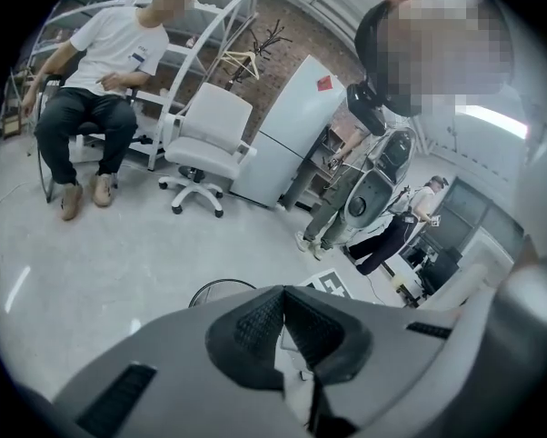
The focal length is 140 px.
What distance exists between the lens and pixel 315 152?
165.8 centimetres

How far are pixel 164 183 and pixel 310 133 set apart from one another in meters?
1.289

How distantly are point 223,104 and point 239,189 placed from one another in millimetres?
751

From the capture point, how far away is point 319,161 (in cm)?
171.7

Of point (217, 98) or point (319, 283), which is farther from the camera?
point (217, 98)

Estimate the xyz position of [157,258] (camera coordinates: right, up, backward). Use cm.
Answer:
(-52.9, -18.0, -51.7)

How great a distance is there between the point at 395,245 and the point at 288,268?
4.431 ft

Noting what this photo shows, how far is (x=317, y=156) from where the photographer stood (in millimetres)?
1690

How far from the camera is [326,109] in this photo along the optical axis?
3.343 ft

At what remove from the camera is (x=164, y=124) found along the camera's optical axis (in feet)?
1.826

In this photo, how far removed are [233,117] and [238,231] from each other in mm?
883

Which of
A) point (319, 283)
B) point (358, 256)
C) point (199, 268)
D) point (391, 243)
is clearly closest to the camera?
point (319, 283)

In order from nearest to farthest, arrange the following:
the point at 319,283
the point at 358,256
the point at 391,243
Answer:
the point at 319,283 → the point at 391,243 → the point at 358,256

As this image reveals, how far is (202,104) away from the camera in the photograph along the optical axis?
2.517 ft

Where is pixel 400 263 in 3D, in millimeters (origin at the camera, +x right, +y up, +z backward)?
(2543, -918, -2093)

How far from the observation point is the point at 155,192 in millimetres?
813

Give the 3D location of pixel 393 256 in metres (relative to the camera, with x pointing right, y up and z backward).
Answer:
(2.494, -0.794, -2.248)

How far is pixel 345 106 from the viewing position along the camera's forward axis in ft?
4.870

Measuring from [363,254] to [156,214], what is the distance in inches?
86.57

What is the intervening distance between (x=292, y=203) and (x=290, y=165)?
2.014ft

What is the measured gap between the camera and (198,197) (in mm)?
1043

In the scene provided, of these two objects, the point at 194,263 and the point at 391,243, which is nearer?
the point at 194,263

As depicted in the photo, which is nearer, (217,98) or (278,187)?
(217,98)
